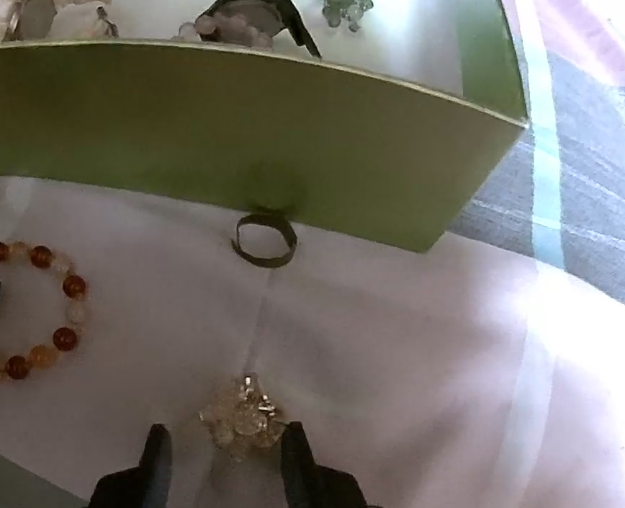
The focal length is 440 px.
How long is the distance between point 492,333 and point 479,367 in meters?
0.01

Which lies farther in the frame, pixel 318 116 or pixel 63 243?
pixel 63 243

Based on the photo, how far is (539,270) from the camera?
0.16 meters

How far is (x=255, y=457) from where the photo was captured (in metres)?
0.12

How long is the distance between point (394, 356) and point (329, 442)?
0.04 metres

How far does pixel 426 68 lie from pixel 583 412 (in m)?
0.16

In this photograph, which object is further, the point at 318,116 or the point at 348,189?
the point at 348,189

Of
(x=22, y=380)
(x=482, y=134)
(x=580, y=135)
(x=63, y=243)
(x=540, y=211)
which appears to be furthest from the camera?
(x=580, y=135)

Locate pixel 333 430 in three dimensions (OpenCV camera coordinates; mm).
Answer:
(7, 53, 127)

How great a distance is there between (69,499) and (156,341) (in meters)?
0.06

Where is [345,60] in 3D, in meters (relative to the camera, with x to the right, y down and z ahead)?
(0.018, -0.089, 0.191)

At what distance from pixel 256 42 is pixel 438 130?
0.295 ft

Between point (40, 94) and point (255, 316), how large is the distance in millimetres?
95

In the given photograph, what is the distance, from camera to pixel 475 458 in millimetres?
129

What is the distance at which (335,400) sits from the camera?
0.13 m

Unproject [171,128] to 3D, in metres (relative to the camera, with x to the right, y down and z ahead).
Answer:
(-0.038, -0.036, 0.116)

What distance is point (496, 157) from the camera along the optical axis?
0.10 meters

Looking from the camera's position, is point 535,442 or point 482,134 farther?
point 535,442

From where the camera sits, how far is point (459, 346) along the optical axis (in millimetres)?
143

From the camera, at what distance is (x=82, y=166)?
140 mm

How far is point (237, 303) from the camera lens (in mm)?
139

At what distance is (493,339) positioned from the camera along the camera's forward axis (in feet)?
0.48

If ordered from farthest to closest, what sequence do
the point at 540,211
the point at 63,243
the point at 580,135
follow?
the point at 580,135, the point at 540,211, the point at 63,243
